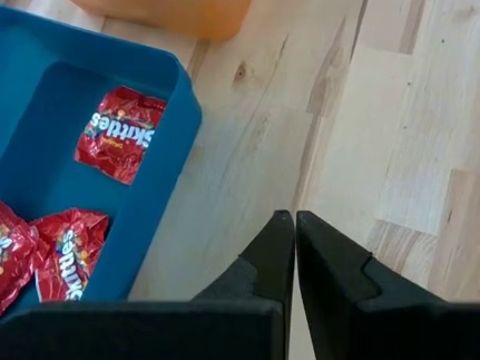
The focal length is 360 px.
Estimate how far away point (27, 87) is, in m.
0.323
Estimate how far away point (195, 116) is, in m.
0.275
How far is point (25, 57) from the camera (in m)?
0.310
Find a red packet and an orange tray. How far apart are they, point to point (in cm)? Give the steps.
Red packet: at (116, 137), depth ≈ 28.5 cm
Orange tray: at (195, 8), depth ≈ 26.1 cm
Difference across the image ≈ 11.4 cm
Depth difference = 28.5 − 26.1 = 2.4 cm
Straight-line distance = √(difference across the image² + depth difference²) = √(11.4² + 2.4²) = 11.6 cm
